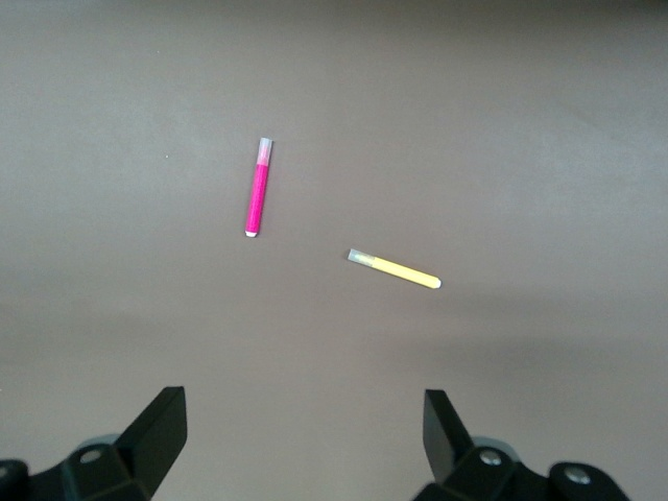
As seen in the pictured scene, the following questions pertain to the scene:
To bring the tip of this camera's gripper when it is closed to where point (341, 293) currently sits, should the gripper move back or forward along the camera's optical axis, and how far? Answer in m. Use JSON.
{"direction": "forward", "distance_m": 0.407}

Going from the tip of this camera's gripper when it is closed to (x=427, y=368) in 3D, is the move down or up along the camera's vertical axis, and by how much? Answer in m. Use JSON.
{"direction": "down", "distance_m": 0.109}

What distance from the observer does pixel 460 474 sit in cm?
10.0

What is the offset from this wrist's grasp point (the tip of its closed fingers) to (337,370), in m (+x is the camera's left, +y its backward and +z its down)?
(-0.012, -0.420, 0.111)

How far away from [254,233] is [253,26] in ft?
0.90

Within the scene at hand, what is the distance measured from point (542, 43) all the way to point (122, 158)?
586mm

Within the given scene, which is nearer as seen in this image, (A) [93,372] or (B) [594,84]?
(B) [594,84]

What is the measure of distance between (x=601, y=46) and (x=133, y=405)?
0.82m

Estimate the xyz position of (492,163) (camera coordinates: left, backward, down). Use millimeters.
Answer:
(-212, -548, -121)

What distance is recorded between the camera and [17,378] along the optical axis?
1.935 ft

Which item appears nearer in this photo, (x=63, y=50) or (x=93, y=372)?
(x=63, y=50)

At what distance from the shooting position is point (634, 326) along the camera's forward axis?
1.871 ft

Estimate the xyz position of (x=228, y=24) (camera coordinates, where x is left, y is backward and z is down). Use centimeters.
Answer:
(14.4, -53.2, -30.2)

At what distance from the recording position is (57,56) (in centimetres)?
53.9

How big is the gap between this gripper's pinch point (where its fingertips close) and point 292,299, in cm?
41.2

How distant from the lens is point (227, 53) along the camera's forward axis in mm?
536

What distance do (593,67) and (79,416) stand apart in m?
0.88

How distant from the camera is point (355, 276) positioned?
1.863ft

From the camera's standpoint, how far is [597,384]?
0.58 metres

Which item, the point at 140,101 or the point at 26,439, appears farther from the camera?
the point at 26,439

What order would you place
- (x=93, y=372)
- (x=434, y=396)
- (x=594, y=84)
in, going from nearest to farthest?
(x=434, y=396), (x=594, y=84), (x=93, y=372)

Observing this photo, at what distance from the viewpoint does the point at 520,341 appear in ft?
1.89

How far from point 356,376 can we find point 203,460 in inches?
10.47

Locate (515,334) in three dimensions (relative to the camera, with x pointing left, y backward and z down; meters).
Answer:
(-0.255, -0.574, 0.118)

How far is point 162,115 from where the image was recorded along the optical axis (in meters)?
0.55

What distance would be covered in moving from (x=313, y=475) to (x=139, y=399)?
0.28 metres

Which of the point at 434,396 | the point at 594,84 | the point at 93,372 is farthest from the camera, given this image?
the point at 93,372
